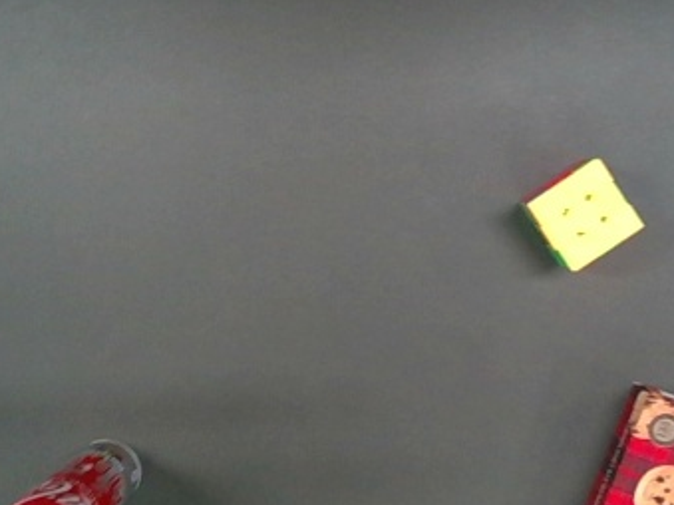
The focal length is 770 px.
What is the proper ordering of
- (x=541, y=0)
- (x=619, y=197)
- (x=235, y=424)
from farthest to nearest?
(x=235, y=424) > (x=541, y=0) > (x=619, y=197)

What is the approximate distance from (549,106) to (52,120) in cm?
37.3

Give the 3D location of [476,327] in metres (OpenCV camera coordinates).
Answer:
(0.106, 0.057, 0.577)

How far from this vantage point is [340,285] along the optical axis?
1.919ft

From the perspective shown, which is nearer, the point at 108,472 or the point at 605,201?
the point at 605,201

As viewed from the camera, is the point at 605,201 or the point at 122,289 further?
the point at 122,289

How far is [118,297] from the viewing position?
605 mm

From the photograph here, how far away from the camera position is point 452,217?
0.572m

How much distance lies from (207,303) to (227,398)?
0.076 meters

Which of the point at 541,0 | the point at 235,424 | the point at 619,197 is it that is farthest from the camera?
the point at 235,424

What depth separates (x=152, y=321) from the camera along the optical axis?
23.77 inches

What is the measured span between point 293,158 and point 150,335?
17.6 cm

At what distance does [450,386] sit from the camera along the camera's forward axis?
583mm

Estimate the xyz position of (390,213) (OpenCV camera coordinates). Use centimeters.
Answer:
(4.1, -2.9, 57.6)

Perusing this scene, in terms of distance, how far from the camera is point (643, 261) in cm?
55.9

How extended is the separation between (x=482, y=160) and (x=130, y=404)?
0.331 meters

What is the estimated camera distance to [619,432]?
561 mm

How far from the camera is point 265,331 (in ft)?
1.950

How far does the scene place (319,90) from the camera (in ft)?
1.884

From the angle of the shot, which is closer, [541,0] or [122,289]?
[541,0]

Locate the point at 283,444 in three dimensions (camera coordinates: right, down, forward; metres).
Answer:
(-0.041, 0.150, 0.601)

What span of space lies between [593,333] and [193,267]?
1.012ft

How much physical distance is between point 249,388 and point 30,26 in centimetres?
31.8
